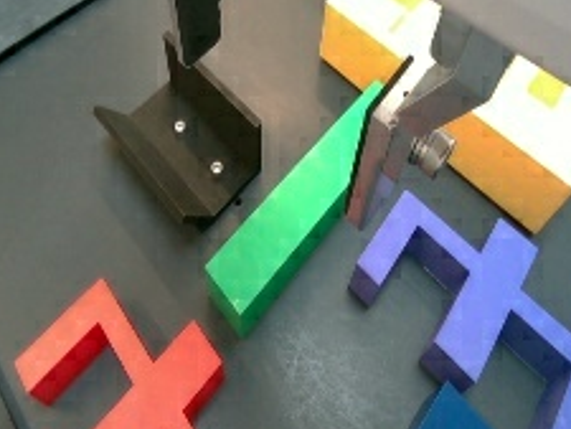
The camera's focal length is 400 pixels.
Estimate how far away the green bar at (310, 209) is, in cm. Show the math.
Actual size: about 4.9 cm
Edges: (279, 184), (331, 225)
Apparent size = sqrt((331 - 279)^2 + (225 - 184)^2) = 66 px
Distance from the camera = focal length * actual size / apparent size = 400 * 4.9 / 66 = 29.7 cm
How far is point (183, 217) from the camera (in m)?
0.290
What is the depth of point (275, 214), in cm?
29.1
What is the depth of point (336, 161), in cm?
31.1
